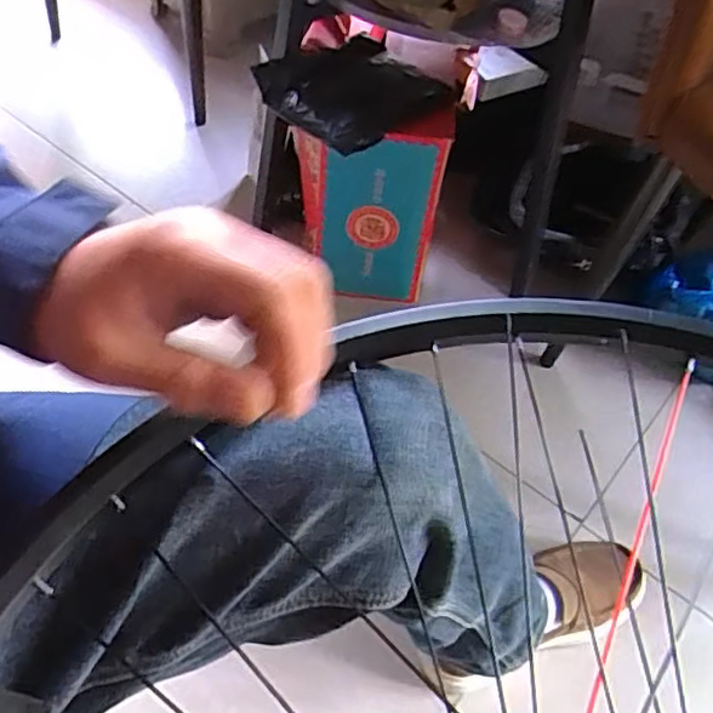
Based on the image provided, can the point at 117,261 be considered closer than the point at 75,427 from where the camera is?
Yes

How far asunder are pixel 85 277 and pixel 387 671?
0.61m

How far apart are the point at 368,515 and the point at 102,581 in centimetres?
14.0

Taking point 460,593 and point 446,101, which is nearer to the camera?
point 460,593

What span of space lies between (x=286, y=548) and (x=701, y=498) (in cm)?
71.1

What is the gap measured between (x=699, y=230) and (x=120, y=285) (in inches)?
41.57

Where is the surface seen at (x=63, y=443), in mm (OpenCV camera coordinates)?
(-155, 46, 373)

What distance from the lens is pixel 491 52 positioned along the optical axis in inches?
40.18

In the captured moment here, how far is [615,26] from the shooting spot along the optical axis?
40.31 inches

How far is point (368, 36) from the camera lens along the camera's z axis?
3.118 ft

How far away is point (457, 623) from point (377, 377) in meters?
0.25

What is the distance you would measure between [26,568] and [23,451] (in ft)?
0.25

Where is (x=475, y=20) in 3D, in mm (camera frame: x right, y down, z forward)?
(138, -388, 812)

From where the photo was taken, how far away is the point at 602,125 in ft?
3.68

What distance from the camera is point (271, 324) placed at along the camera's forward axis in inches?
10.58

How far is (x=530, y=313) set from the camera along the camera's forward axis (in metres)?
0.38

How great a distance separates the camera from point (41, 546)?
12.59 inches

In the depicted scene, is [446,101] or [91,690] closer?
[91,690]

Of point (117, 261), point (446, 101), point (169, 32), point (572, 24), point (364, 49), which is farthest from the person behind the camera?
point (169, 32)

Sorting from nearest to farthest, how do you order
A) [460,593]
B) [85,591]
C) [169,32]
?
[85,591] < [460,593] < [169,32]

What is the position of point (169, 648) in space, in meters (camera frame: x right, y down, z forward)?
(-0.099, 0.153, 0.371)

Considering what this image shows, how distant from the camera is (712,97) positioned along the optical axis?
27.59 inches

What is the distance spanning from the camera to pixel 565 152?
1074 mm
